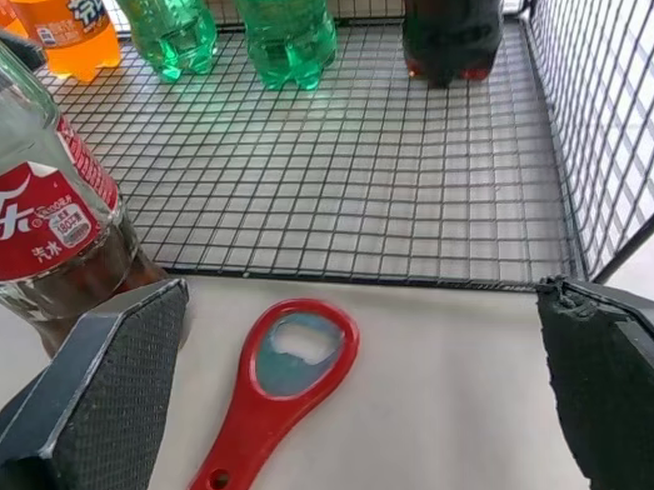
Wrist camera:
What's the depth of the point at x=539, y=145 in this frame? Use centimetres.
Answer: 27.2
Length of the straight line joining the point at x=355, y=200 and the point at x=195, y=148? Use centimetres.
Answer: 11.6
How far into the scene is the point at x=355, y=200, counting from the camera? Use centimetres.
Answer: 26.2
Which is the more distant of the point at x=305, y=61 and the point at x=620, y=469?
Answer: point at x=305, y=61
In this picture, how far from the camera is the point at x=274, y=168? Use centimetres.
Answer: 28.8
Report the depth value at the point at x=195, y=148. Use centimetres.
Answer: 31.0
